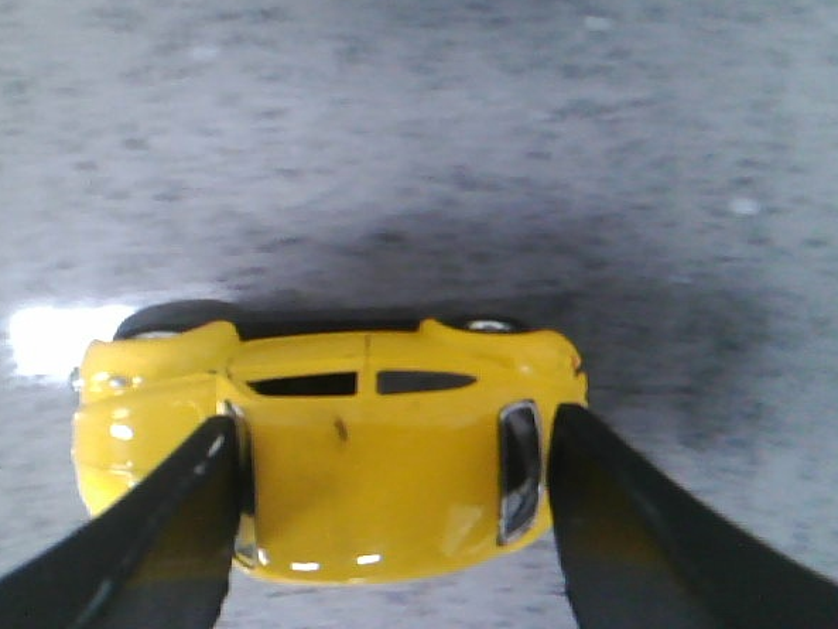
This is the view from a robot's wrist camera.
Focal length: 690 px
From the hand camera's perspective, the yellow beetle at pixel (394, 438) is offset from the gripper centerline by 0.7 centimeters up.
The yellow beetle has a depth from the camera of 11.1 centimeters.
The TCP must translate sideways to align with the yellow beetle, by 0.2 centimeters to the left.
